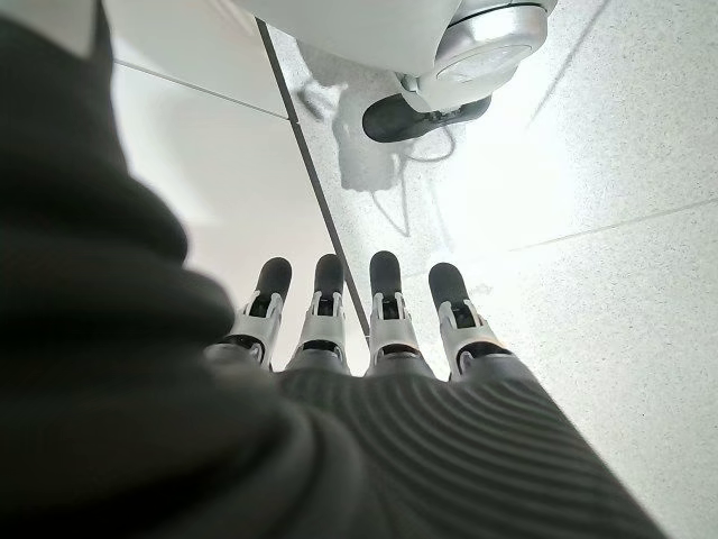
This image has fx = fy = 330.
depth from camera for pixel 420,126 49.7 cm.
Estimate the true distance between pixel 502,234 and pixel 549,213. 6.9 cm.
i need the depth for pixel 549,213 50.4 cm.
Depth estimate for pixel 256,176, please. 37.7 cm.
